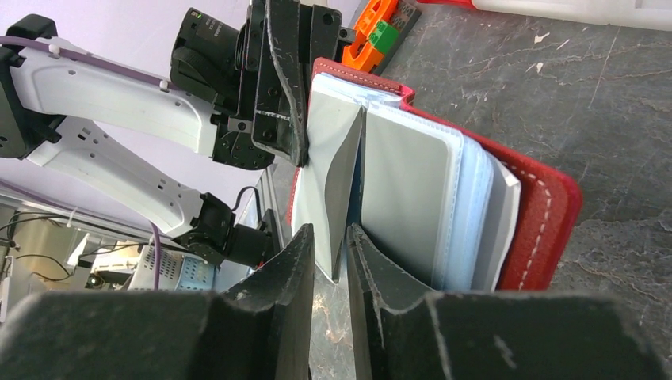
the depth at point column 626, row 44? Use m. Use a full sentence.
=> Point column 626, row 44 sits 0.185m from the camera.
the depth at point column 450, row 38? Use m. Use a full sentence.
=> Point column 450, row 38 sits 0.336m from the camera.
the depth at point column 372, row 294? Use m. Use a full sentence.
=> Point column 372, row 294 sits 0.074m from the camera.
